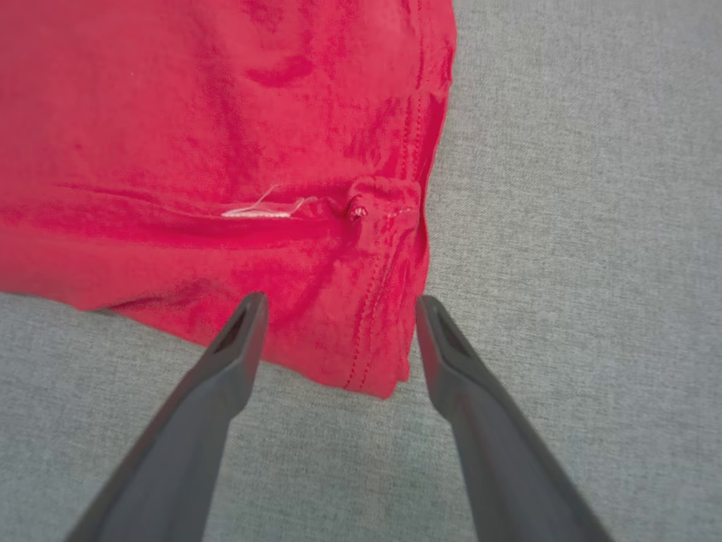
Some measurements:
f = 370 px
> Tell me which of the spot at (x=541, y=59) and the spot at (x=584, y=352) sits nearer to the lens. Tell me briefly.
The spot at (x=584, y=352), I think.
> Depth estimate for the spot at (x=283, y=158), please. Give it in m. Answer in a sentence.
It's roughly 0.159 metres from the lens.
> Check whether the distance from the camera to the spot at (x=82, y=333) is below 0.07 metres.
No.
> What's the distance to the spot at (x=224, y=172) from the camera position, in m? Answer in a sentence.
It's about 0.160 metres away.
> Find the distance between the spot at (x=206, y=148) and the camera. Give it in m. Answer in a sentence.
That's 0.162 metres.
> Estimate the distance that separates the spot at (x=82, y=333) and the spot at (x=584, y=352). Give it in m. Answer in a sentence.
It's about 0.207 metres.
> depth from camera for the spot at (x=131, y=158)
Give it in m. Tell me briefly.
0.158 metres or so.
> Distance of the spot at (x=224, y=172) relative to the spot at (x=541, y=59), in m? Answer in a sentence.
My estimate is 0.166 metres.
